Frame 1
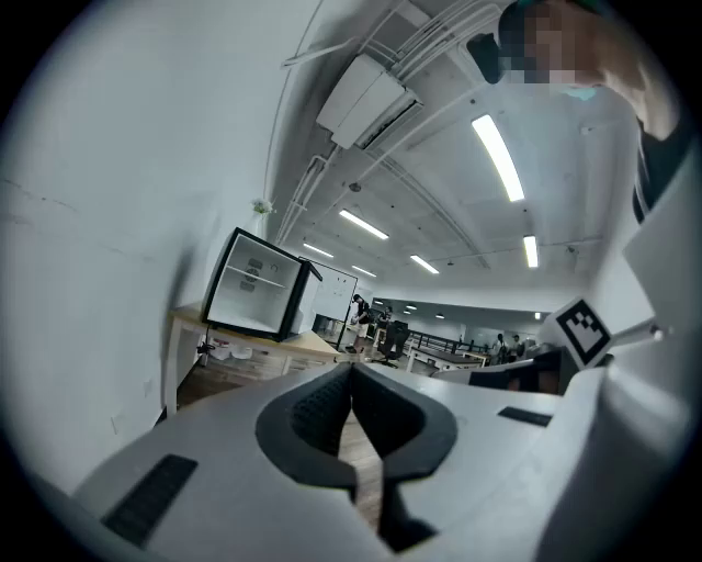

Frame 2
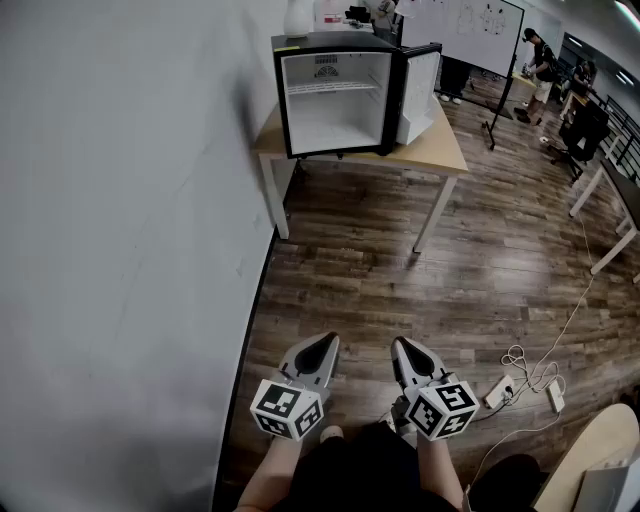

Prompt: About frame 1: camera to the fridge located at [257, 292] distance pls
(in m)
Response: In camera coordinates, the fridge located at [257, 292] has a depth of 1.0m.

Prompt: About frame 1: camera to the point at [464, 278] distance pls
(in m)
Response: The distance from the camera to the point at [464, 278] is 5.0m.

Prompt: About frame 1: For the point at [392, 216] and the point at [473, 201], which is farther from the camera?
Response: Of the point at [392, 216] and the point at [473, 201], the camera is farther from the point at [392, 216].

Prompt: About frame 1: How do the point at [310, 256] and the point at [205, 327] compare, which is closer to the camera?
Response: Looking at the point at [310, 256] and the point at [205, 327], the camera sits closer to the point at [205, 327].

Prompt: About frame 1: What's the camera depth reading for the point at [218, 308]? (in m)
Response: The point at [218, 308] sits 0.8m from the camera.

